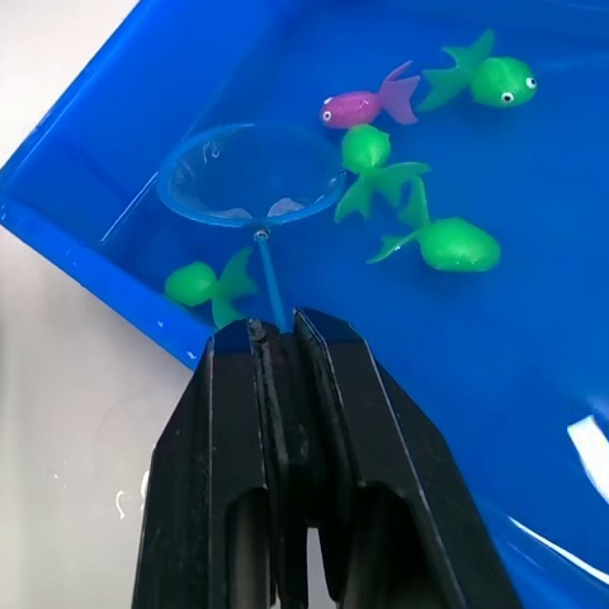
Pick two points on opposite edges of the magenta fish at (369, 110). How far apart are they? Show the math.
Physical size ≈ 3.4 cm
Opposite edges: (335, 127), (414, 90)
Size in pixels = √((414 - 335)² + (127 - 90)²) = 87 px
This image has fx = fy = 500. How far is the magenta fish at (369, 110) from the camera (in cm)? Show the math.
Distance from the camera = focal length × physical size / size in pixels = 500 × 3.4 / 87 = 19.5 cm
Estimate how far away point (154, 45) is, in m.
0.210
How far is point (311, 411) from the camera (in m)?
0.067
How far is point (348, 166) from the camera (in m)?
0.185
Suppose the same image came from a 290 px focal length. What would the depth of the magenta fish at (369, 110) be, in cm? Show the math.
Distance from the camera = focal length × physical size / size in pixels = 290 × 3.4 / 87 = 11.3 cm
